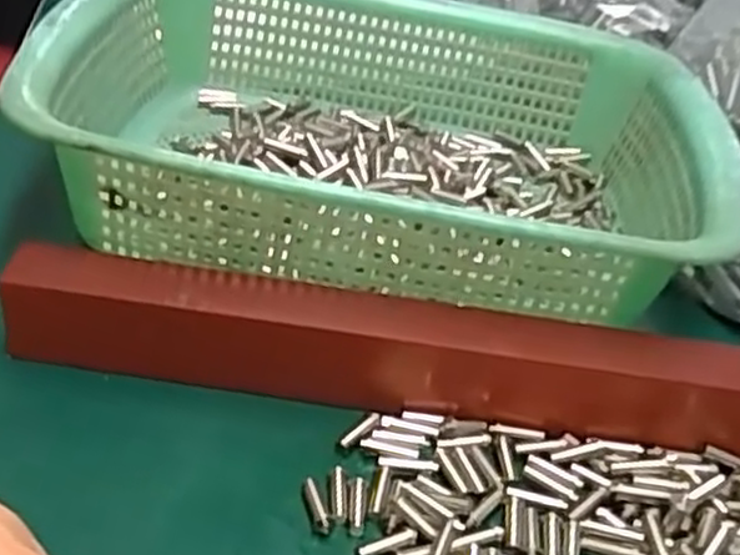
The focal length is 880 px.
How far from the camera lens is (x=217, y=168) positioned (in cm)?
30.8

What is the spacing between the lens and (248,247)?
34.5 cm

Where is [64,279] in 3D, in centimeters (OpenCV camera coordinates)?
(-11.2, 0.1, 31.4)

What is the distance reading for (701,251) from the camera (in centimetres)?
31.8

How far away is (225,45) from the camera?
0.50 meters

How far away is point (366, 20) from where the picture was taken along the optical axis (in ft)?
1.60

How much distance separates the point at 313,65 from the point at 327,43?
1.5 cm

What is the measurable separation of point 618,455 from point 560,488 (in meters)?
0.03

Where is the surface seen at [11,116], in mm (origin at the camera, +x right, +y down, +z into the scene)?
(-130, -58, 314)

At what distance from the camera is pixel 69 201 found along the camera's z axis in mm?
348

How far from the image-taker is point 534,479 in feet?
1.03

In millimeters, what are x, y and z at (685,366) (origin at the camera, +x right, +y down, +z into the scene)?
(114, 33, 324)

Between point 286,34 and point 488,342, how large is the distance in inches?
9.98

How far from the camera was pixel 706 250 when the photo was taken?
0.32m

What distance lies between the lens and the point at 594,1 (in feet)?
1.72

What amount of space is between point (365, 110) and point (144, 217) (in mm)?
199

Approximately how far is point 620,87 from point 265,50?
0.640 feet
